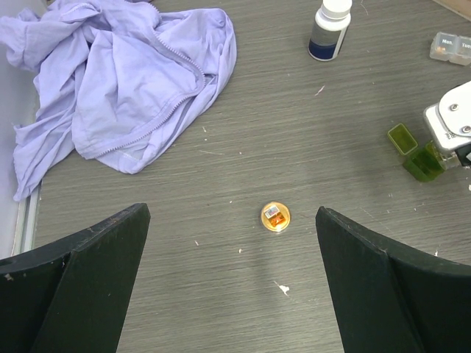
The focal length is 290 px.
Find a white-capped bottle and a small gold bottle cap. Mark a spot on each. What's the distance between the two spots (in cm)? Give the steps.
White-capped bottle: at (333, 16), depth ≈ 38.8 cm
Small gold bottle cap: at (275, 216), depth ≈ 36.0 cm
Gap across the image ≈ 28.0 cm
Depth gap = 38.8 − 36.0 = 2.8 cm
Distance = √(gap across the image² + depth gap²) = √(28.0² + 2.8²) = 28.1 cm
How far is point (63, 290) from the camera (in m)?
0.07
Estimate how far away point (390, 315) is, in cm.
7.9
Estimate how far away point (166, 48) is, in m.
0.42
